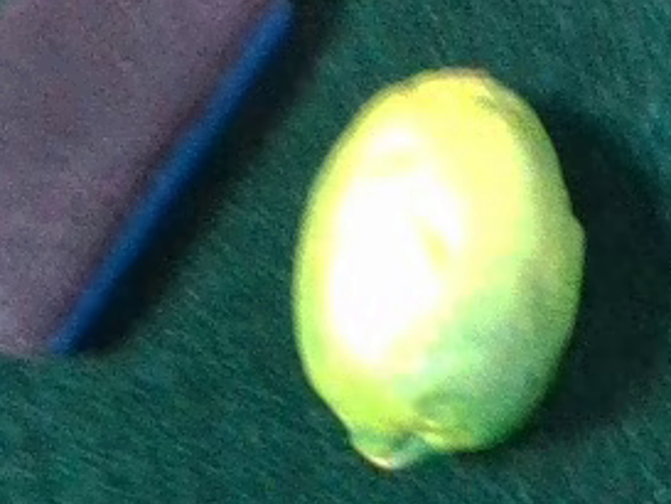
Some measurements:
the surface at (77,416) camera range: 37.5 cm
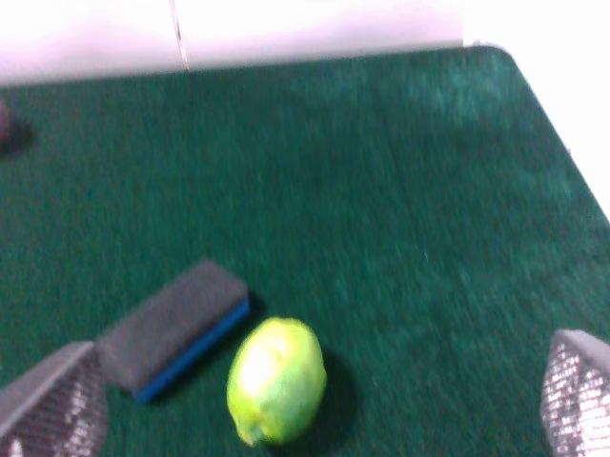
the surface at (437,22) camera range: 72.0 cm
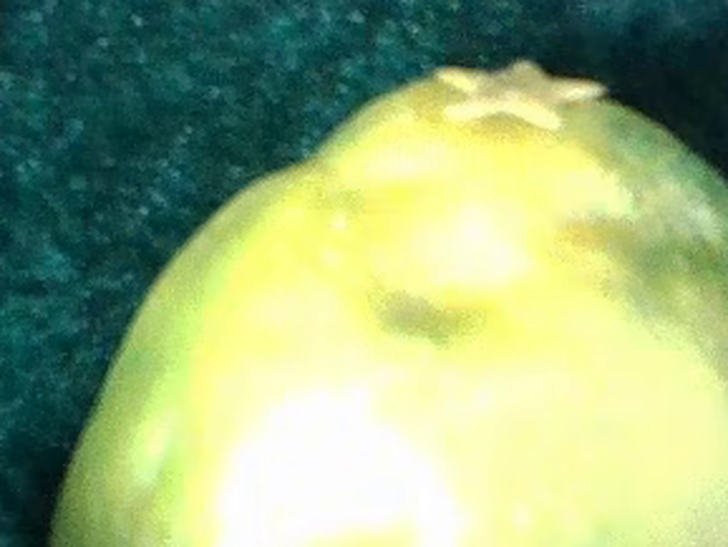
the surface at (668,283) camera range: 10.2 cm
